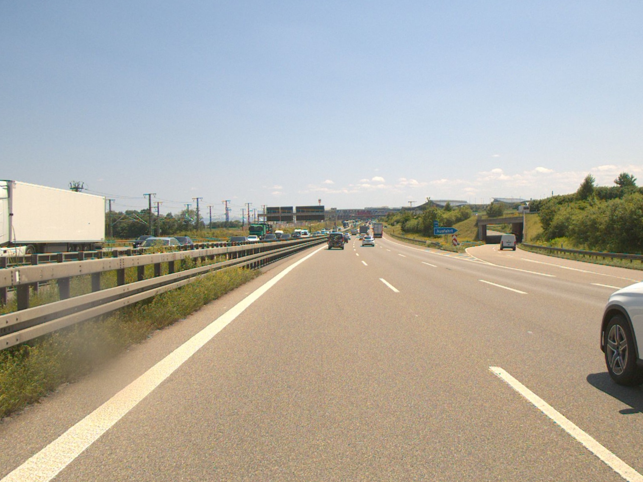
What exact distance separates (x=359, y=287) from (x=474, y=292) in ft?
11.9

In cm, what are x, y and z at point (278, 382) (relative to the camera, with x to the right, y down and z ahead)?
(-45, 143, 728)

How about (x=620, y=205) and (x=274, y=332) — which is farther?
(x=620, y=205)

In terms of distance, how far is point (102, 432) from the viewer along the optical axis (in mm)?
5362

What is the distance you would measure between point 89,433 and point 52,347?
7.11 ft

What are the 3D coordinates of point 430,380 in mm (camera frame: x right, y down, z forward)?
(1188, 1448, 7455)

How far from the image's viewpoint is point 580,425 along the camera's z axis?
5647mm

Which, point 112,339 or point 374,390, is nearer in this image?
point 374,390

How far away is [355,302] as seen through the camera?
16344 millimetres

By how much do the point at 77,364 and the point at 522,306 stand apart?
11.1 m

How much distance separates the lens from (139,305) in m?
11.4

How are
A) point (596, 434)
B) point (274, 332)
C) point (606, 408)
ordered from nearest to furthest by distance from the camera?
point (596, 434) → point (606, 408) → point (274, 332)

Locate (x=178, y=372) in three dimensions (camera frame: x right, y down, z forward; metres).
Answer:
(-1.59, 1.41, 7.70)

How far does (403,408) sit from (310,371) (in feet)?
6.45

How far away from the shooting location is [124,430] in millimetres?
5466

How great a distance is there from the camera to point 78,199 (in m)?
42.4

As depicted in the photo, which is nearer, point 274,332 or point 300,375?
point 300,375

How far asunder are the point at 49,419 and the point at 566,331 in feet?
28.1

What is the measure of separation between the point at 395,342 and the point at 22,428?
5868 mm

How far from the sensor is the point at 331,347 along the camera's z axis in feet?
31.4

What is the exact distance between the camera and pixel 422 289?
20557 mm

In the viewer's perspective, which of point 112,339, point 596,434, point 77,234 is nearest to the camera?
point 596,434

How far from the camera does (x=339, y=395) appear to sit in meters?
6.71
